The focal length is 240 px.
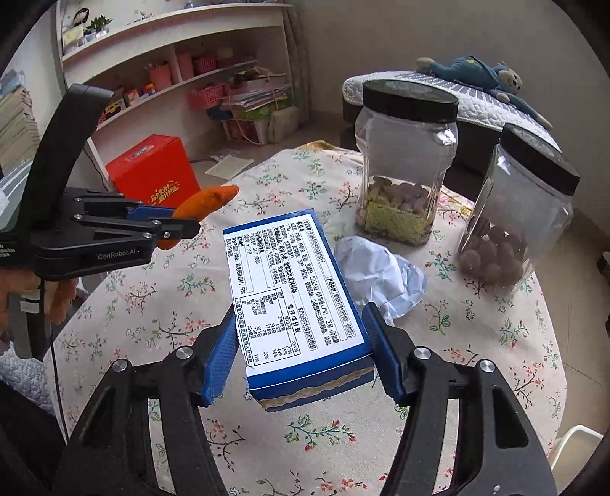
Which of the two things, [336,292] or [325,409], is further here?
[325,409]

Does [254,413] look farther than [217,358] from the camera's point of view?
Yes

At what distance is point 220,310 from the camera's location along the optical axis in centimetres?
22.2

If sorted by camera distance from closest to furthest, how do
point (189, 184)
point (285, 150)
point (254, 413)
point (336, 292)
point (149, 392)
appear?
point (149, 392)
point (336, 292)
point (254, 413)
point (285, 150)
point (189, 184)

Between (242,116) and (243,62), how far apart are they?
1.156 feet

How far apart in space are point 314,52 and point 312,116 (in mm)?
381

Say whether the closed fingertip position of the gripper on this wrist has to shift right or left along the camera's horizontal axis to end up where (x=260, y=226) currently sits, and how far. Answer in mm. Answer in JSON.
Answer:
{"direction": "left", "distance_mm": 26}

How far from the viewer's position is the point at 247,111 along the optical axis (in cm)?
90.7

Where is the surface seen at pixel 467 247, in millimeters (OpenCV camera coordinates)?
(172, -3, 207)

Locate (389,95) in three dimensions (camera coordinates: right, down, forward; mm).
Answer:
(66, -122, 149)

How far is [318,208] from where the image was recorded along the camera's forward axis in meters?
0.305

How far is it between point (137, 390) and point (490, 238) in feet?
0.900

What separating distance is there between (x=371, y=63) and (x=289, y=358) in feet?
3.834

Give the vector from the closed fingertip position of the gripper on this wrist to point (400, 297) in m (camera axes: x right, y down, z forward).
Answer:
(0.082, 0.005, 0.061)

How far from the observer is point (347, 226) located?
280 mm

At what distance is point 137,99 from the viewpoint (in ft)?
2.096

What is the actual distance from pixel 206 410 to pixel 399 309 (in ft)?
0.628

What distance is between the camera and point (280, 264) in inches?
4.60

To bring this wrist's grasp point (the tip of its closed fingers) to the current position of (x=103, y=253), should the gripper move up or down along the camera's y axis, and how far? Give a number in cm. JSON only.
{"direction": "up", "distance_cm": 3.4}

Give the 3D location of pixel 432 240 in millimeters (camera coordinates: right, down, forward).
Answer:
(150, -12, 250)

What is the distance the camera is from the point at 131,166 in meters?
0.528

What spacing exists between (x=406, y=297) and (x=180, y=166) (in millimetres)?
733

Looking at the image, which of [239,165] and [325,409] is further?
[239,165]

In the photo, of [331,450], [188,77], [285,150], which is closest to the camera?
[331,450]

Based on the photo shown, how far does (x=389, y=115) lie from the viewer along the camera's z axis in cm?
15.9

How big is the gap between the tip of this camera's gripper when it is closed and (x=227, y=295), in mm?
133

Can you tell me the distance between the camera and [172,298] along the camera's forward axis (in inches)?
9.31
